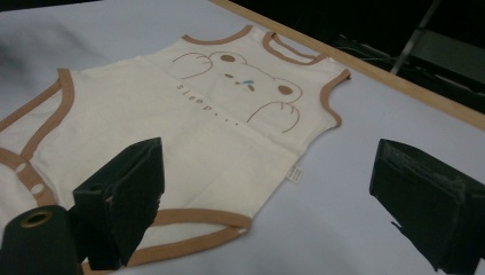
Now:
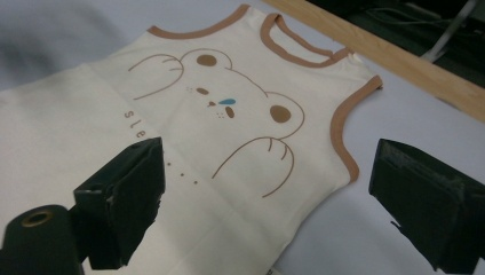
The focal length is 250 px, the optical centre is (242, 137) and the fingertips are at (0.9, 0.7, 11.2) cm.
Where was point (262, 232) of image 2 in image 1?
[286, 148]
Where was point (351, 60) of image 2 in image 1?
[328, 60]
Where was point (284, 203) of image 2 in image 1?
[297, 135]
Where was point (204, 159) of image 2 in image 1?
[239, 112]
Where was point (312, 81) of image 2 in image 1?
[304, 73]
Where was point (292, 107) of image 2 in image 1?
[292, 86]
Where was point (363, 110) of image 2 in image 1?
[340, 89]
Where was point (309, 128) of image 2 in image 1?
[306, 98]
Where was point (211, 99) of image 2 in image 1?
[236, 80]
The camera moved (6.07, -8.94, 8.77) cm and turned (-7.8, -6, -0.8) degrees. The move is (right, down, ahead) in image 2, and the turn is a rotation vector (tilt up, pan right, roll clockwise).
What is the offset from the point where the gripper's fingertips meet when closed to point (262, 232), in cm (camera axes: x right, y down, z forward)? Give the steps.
In image 1: (286, 148)
Lens distortion: small
Without the rotation = (286, 148) rotated by (7.8, 6, 0.8) degrees = (314, 115)
Disparity in y = 115 - 232 = -117 px
Pixels from centre = 115 - 137 = -22 px
Depth = (focal length * move down - pixels from centre * move ahead) / disparity = (250 * (-8.94) - (-22) * 8.77) / (-117) = (-2235 - (-192.94)) / (-117) = -2042.06 / (-117) = 17.5 cm
Right of the camera = (x - centre x) * depth / focal length = (262 - 242) * 17.5 / 250 = 1.4 cm
Down from the camera = (y - centre y) * depth / focal length = (232 - 137) * 17.5 / 250 = 6.7 cm
Offset = (right, down, depth) - fingertips = (1.4, 6.7, 17.5) - (0.9, 0.7, 11.2) = (0.5, 6.0, 6.3) cm
If I closed now, would that point be between the fingertips? no
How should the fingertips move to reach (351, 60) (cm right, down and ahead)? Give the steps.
In image 1: (328, 60)
Lens distortion: small
Without the rotation = (328, 60) rotated by (7.8, 6, 0.8) degrees = (366, 18)
Disparity in y = 18 - 60 = -42 px
Pixels from centre = 18 - 137 = -119 px
Depth = (focal length * move down - pixels from centre * move ahead) / disparity = (250 * (-8.94) - (-119) * 8.77) / (-42) = (-2235 - (-1043.63)) / (-42) = -1191.37 / (-42) = 28.4 cm
Right of the camera ~ 12.6 cm
Down from the camera ~ -8.8 cm
Offset = (right, down, depth) - fingertips = (12.6, -8.8, 28.4) - (0.9, 0.7, 11.2) = (11.7, -9.5, 17.2) cm
If I closed now, would that point be between the fingertips? no
